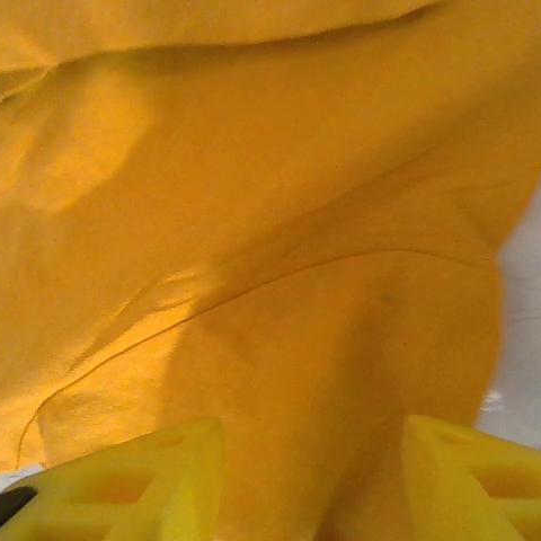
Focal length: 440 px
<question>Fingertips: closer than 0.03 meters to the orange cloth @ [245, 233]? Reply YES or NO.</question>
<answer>NO</answer>
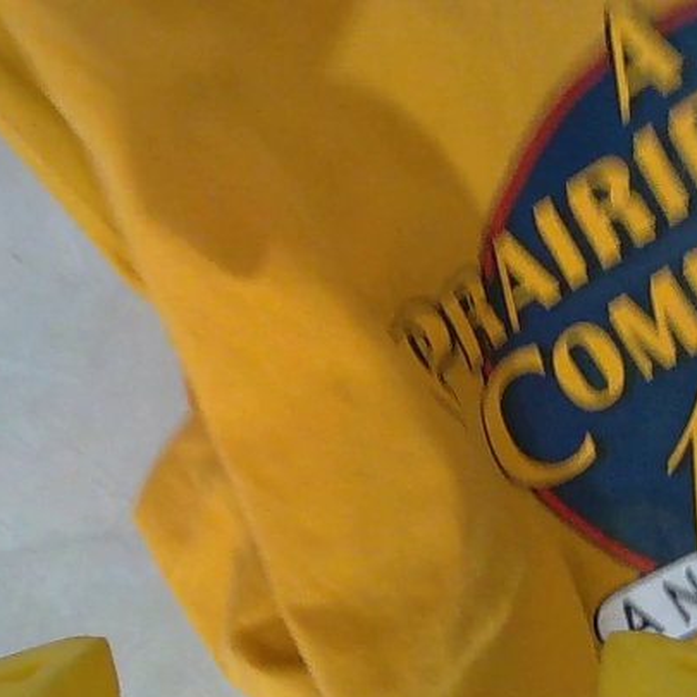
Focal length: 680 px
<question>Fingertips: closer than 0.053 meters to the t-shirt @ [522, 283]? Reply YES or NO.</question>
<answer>NO</answer>
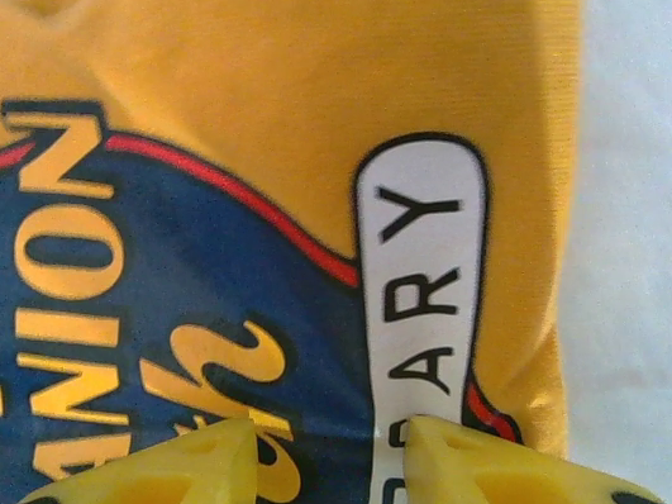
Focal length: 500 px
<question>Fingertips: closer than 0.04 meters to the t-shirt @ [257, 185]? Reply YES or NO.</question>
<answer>NO</answer>
